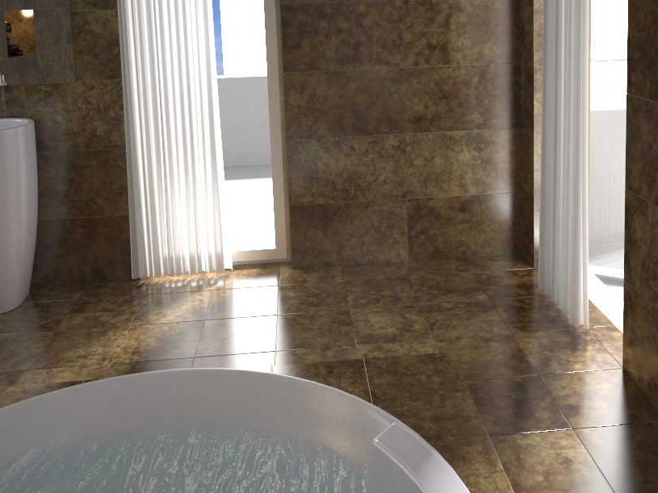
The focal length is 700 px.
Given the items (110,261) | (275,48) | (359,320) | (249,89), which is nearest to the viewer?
(359,320)

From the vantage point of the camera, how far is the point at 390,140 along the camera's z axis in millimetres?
3693

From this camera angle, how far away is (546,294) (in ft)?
11.2

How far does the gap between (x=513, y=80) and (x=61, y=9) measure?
236 centimetres

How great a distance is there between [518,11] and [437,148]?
0.85 meters

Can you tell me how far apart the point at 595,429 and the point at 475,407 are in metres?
0.42

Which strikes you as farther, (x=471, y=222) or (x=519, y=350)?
(x=471, y=222)

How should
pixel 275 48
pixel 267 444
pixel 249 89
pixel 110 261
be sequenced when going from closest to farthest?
pixel 267 444 → pixel 275 48 → pixel 110 261 → pixel 249 89

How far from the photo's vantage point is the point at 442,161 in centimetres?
375

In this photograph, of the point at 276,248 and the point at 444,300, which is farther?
the point at 276,248

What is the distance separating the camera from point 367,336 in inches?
125

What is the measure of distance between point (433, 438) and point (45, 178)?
243cm

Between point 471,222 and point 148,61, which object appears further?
point 471,222

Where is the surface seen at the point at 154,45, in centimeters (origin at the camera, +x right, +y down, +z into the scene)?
(-89, -100, 345)

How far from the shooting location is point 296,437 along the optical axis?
2418 millimetres

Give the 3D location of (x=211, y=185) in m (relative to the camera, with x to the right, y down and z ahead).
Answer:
(-0.61, -0.31, 3.67)

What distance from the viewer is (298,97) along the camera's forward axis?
3587 mm

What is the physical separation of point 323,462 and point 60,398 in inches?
35.0

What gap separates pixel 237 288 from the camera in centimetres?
372

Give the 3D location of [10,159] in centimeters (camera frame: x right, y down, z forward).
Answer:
(-147, -40, 327)

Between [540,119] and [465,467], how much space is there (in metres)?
1.95

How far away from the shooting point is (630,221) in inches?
102

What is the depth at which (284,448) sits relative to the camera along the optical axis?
7.78 ft
